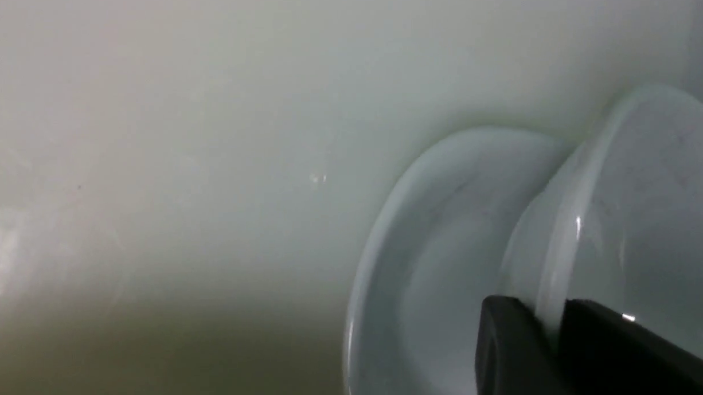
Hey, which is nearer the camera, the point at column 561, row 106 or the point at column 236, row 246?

the point at column 236, row 246

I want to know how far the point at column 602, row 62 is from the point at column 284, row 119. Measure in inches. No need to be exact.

5 in

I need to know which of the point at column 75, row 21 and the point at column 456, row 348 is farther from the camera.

the point at column 456, row 348

